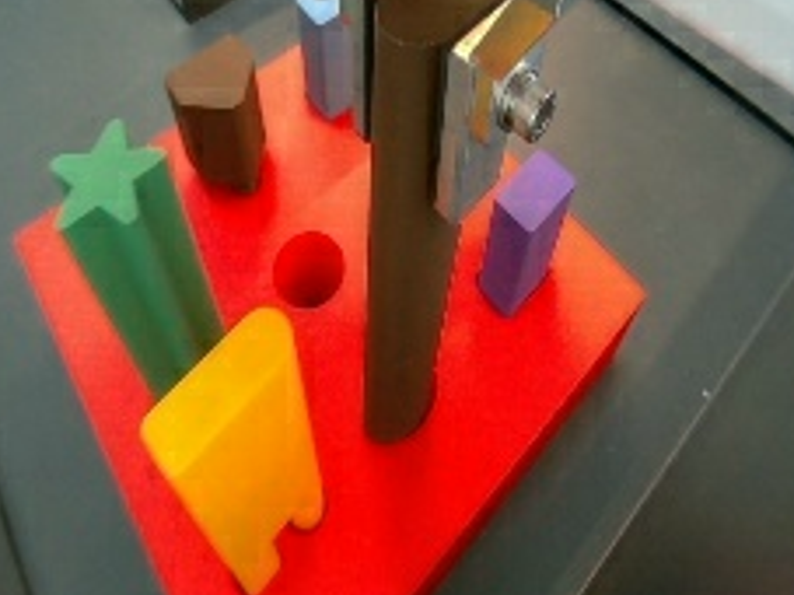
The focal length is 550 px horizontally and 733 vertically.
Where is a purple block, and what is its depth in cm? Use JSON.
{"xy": [526, 229], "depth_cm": 22.3}
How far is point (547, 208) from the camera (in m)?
0.228
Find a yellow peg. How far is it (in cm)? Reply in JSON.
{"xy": [239, 446], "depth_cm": 14.2}
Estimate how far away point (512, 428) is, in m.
0.238
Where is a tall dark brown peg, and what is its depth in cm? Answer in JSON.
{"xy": [407, 211], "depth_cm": 15.1}
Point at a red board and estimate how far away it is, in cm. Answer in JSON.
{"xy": [477, 421], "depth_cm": 23.9}
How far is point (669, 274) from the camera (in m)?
0.335
